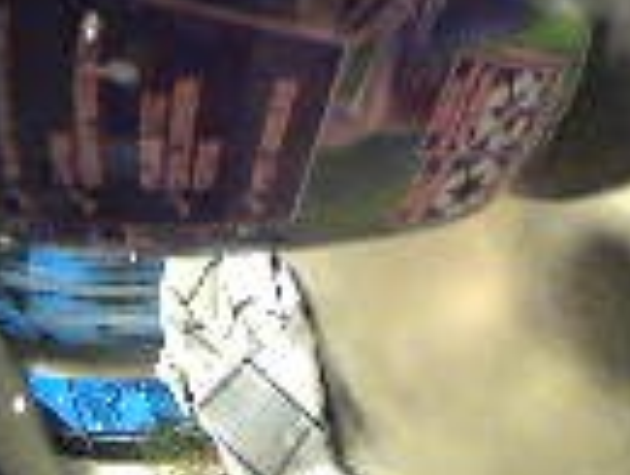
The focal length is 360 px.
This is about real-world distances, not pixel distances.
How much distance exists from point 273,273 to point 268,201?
0.863 ft

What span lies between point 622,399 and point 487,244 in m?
0.060

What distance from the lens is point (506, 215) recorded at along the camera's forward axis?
9.8cm

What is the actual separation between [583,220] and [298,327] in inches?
8.09

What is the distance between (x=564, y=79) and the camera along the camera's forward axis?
0.181 feet

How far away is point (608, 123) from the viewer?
6.3 centimetres

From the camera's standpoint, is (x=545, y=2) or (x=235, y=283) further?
(x=235, y=283)

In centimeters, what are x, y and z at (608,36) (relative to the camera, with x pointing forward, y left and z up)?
(5.7, -6.5, 4.5)

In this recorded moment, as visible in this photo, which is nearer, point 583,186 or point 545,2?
point 545,2

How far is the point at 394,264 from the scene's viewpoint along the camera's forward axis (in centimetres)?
15.8

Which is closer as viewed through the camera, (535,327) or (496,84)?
(496,84)

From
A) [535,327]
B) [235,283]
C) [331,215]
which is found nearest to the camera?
[331,215]

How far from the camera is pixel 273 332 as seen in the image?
0.270 m

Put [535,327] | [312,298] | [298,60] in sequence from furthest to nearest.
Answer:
[312,298], [535,327], [298,60]

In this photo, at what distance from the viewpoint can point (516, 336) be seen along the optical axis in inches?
4.10

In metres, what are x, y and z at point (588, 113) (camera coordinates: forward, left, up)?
(0.067, -0.063, 0.027)

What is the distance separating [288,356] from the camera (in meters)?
0.256

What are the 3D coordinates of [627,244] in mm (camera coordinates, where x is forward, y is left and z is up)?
(65, -68, -8)

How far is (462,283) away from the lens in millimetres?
122

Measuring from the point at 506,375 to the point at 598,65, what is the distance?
0.330ft

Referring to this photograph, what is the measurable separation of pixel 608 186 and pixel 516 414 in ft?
0.276

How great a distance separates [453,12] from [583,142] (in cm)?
5.9

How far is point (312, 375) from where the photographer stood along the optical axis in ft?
0.837
